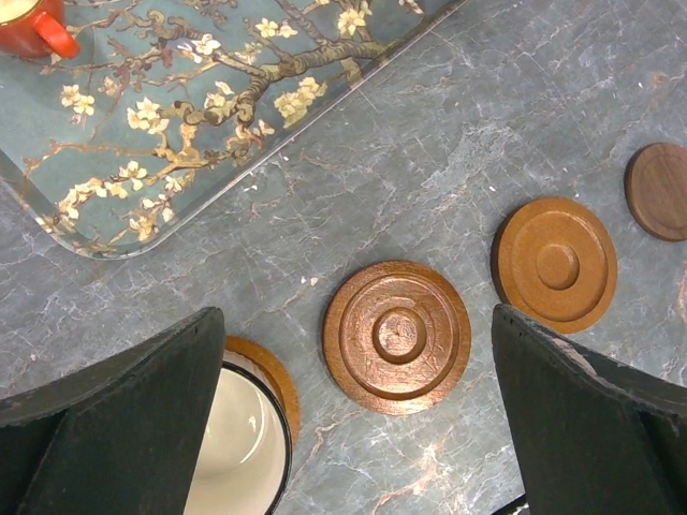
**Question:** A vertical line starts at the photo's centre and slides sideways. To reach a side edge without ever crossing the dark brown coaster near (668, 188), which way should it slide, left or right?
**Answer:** left

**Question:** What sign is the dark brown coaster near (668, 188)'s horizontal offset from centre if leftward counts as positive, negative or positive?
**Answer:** negative

